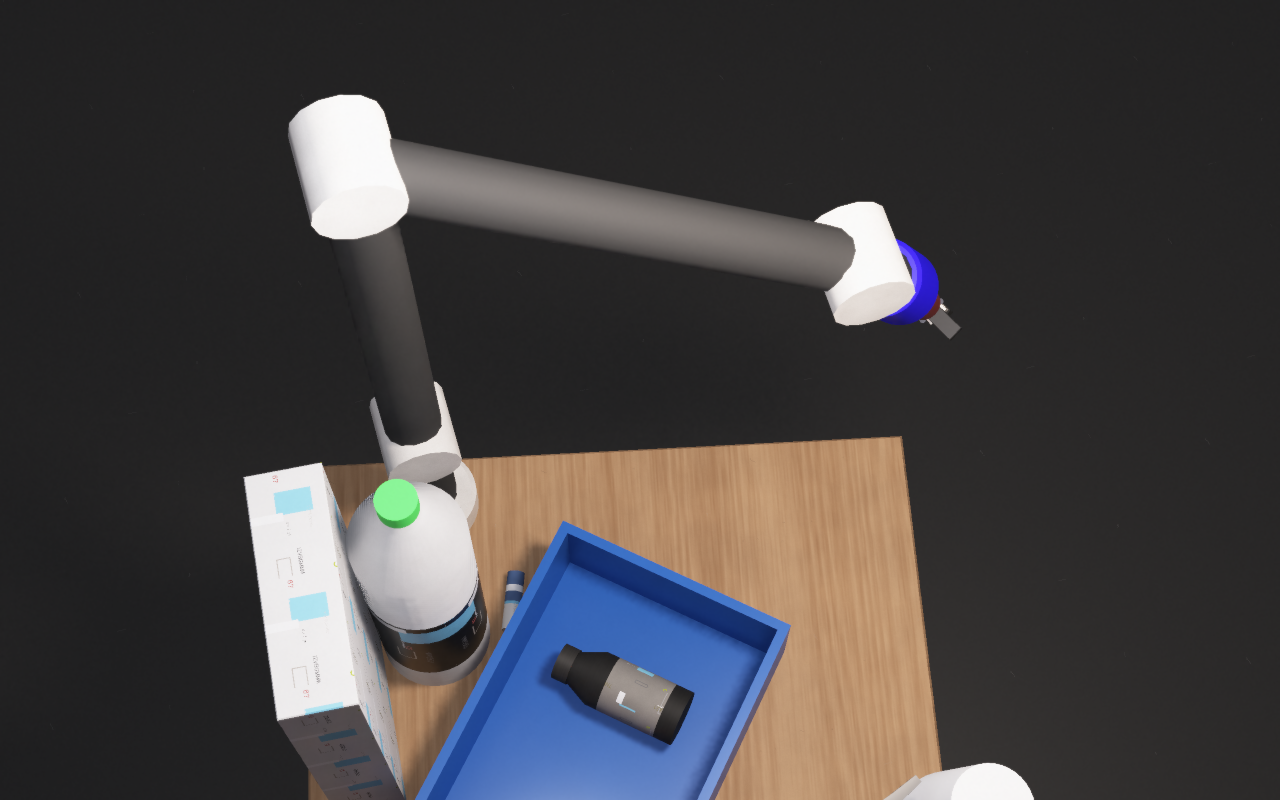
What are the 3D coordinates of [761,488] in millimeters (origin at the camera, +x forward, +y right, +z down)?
(1668, 103, 75)

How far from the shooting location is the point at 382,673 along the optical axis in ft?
5.106

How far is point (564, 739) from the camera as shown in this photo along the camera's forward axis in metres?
1.577

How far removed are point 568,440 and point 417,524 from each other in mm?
1027

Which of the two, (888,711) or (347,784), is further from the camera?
(888,711)

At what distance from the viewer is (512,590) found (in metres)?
1.615

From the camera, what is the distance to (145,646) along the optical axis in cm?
226.6

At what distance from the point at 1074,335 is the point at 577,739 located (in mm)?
1096

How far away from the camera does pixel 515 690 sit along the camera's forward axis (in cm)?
159.3

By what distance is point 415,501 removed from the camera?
1.329 m

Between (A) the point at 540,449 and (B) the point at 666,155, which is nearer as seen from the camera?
(A) the point at 540,449

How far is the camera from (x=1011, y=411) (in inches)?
94.13

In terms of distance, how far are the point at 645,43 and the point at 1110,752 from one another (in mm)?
1084

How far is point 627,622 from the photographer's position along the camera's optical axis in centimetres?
161.6

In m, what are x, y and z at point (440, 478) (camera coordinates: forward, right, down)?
(1.526, -0.155, 0.061)

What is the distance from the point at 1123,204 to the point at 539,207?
58.81 inches

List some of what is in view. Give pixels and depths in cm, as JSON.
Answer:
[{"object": "battery", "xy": [512, 595], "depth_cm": 161.3}]
